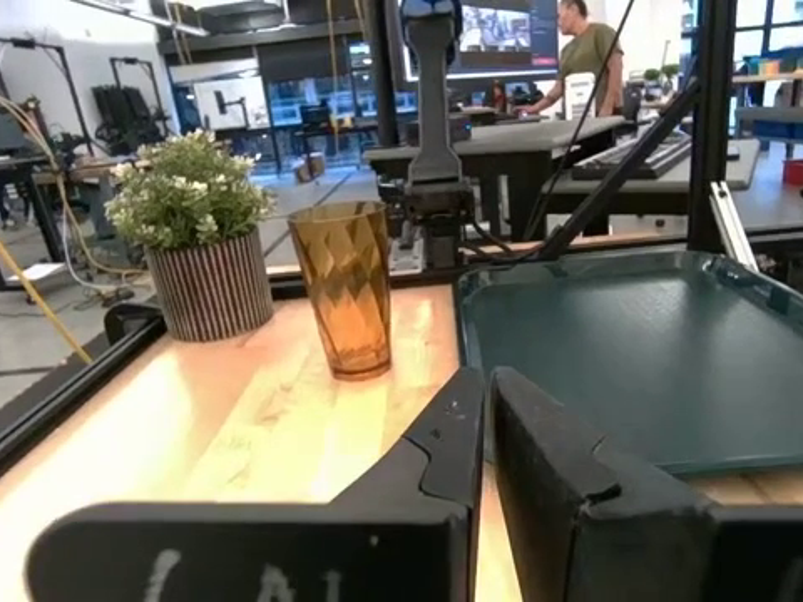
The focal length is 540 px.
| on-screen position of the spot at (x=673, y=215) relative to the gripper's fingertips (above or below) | above |
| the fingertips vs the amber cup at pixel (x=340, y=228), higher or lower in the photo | lower |
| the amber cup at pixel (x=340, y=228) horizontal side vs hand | left |
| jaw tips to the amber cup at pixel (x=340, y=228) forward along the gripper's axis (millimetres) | 363 |
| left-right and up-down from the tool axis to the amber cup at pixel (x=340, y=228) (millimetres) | 94 to the left, then 40 down |
